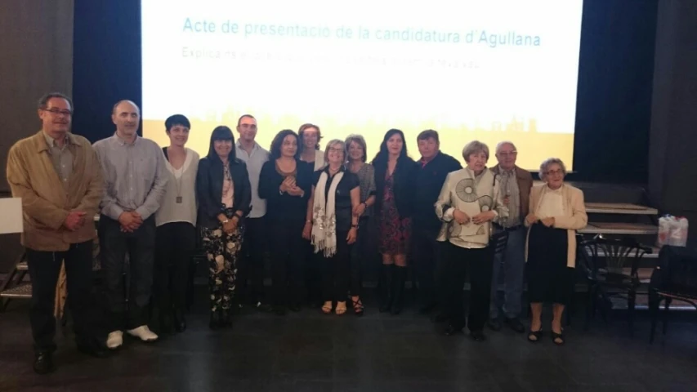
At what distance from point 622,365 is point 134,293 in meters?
3.33

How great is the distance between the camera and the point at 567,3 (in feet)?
16.1

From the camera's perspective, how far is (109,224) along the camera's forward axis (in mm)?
3098

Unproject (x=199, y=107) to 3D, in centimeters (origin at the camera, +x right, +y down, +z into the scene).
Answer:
(-150, -89, 477)

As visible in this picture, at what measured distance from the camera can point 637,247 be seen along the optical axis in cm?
382

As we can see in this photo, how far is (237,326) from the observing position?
12.0 ft

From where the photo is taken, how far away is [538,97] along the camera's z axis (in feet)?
16.2

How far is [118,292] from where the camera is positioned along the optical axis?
10.3 ft

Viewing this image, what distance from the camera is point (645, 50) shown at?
509 cm

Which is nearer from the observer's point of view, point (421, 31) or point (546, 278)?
point (546, 278)

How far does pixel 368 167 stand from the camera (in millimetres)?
3969

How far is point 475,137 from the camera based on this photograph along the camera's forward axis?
491 centimetres

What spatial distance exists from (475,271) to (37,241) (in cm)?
285

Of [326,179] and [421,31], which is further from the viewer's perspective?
[421,31]

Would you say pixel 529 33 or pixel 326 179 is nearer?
pixel 326 179

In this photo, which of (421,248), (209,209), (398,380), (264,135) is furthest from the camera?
(264,135)

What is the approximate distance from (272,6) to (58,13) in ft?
6.97

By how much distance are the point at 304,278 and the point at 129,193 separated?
1732 mm

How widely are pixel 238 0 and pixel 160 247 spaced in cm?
266

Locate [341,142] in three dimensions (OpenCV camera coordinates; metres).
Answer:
(-0.05, -0.43, 3.78)

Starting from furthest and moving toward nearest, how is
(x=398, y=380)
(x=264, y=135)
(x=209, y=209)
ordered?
(x=264, y=135) → (x=209, y=209) → (x=398, y=380)

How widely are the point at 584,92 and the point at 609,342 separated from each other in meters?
2.74

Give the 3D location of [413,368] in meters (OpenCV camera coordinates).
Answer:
(0.42, 1.10, 3.00)
